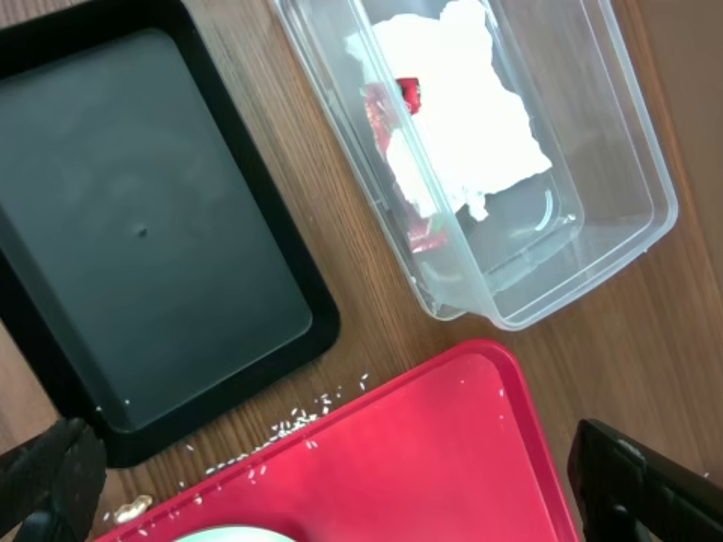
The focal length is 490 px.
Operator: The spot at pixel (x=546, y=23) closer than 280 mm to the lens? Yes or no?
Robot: No
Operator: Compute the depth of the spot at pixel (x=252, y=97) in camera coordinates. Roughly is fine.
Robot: 36 cm
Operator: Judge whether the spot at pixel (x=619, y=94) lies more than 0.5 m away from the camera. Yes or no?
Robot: No
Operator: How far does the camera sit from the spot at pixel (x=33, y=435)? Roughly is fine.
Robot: 31 cm
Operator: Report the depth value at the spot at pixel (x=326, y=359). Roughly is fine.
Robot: 39 cm
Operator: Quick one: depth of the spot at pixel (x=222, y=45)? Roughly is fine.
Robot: 36 cm
